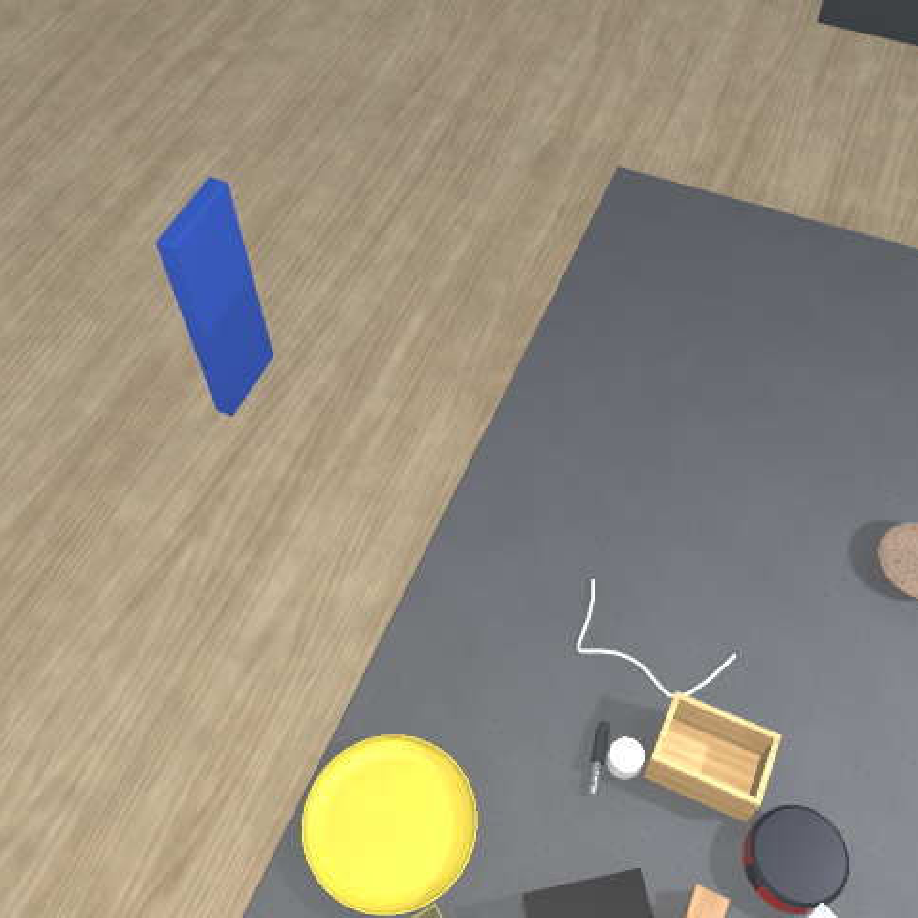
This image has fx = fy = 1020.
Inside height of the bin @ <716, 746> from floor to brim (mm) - 51 mm
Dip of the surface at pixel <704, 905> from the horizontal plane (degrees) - 0°
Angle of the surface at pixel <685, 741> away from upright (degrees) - 90°
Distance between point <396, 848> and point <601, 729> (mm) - 214 mm
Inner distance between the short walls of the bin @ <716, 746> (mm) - 88 mm
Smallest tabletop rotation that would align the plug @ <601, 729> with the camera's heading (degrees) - 15°
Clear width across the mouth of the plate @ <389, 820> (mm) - 152 mm
